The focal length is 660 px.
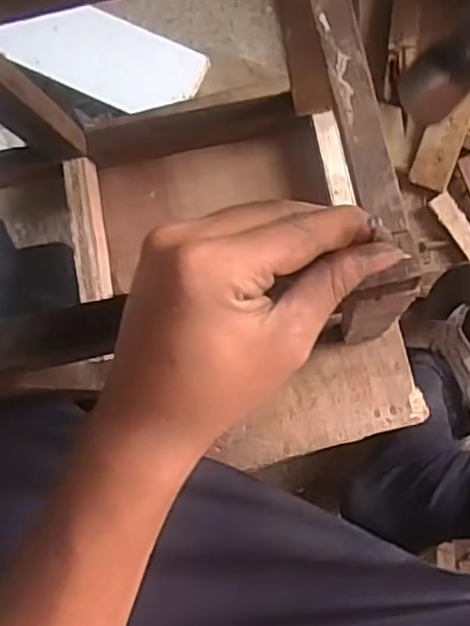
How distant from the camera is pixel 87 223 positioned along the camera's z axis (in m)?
0.564

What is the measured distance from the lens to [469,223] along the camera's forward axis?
73.0cm

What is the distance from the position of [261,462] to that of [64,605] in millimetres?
289

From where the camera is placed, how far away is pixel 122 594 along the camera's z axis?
0.944 ft

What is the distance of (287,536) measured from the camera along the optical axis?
44.0 centimetres

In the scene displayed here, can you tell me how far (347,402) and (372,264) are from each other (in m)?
0.290

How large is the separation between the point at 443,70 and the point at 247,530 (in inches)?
12.59

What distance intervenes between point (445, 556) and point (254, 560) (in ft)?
1.314

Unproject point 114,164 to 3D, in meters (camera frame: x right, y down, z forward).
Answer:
(-0.102, -0.129, 0.587)

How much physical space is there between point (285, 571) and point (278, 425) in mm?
137

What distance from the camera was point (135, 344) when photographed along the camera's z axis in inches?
10.14

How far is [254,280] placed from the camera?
0.783 ft

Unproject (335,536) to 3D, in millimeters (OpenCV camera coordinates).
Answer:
(70, 151, 448)

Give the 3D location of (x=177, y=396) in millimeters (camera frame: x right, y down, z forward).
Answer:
(-20, 31, 250)

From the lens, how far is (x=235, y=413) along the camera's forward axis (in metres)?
0.264

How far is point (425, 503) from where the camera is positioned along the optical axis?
0.593 meters

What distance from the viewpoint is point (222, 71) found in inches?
32.03
